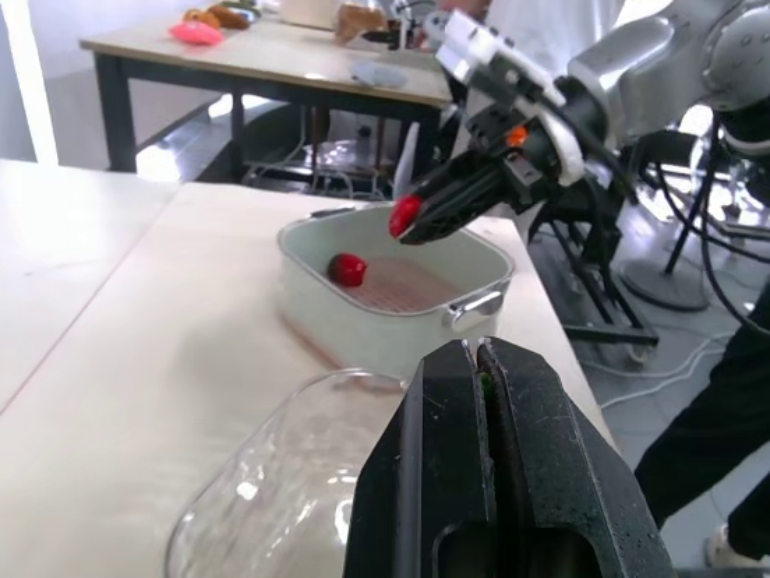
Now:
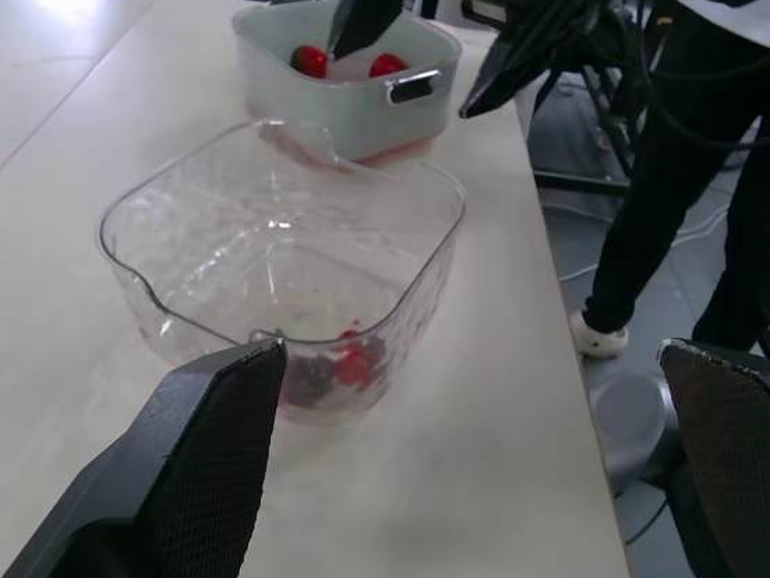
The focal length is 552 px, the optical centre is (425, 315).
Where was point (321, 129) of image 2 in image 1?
[379, 359]
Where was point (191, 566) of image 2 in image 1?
on the gripper
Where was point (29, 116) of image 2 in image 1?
[40, 340]
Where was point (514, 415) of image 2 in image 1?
out of view
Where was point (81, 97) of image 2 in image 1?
[98, 312]
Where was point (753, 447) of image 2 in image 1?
on the gripper
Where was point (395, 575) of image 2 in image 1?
out of view
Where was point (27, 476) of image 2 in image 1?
out of view
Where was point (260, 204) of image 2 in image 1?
[314, 451]
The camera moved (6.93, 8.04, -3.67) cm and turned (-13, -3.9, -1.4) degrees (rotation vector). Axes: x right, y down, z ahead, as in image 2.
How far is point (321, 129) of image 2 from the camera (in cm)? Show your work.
Match in image 1: (379, 359)
Lens distortion: small
Without the rotation = (379, 359) rotated by (13, 3.9, 1.4) degrees = (417, 232)
Shift in y = 232 - 129 = 103 px
Pixels from centre = 232 - 315 = -83 px
Depth = (focal length · move down - pixels from centre · move ahead) / shift = (552 · 8.04 - (-83) · (-3.67)) / 103 = (4438.08 - 304.61) / 103 = 4133.47 / 103 = 40.1 cm
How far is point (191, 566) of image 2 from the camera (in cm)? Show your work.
Match in image 1: it moves with the camera, so can't triangulate
Depth ≈ 6.3 cm
